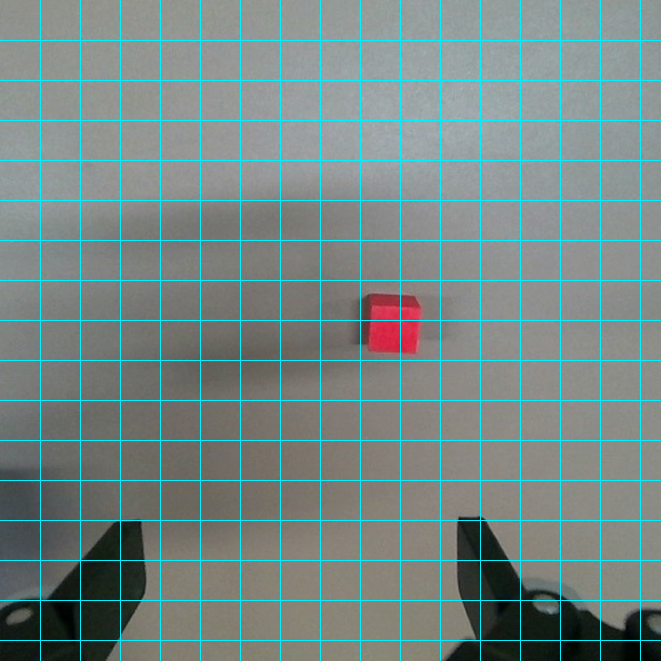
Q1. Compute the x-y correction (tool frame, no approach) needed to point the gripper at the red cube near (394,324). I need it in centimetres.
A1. Right by 5.4 centimeters / up by 4.0 centimeters

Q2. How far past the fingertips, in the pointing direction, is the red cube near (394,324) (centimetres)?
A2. 22.2 centimeters

